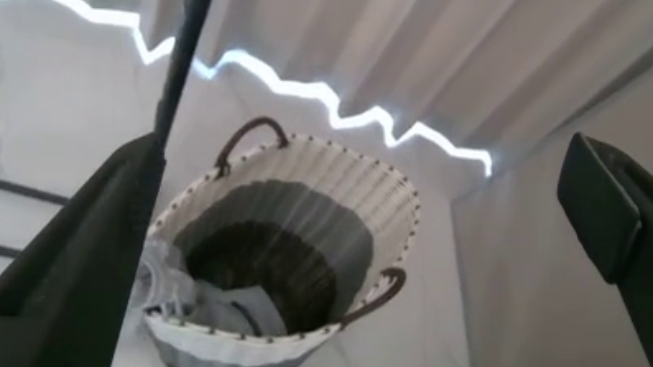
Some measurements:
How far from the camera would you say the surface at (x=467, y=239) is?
about 1.55 metres
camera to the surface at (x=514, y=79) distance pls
about 1.51 metres
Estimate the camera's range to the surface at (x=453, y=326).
about 1.40 metres
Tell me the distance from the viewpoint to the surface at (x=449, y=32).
about 1.40 metres
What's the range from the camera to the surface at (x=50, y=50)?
about 1.36 metres
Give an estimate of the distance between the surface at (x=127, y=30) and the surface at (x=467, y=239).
about 1.13 metres
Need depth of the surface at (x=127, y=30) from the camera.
about 1.49 metres
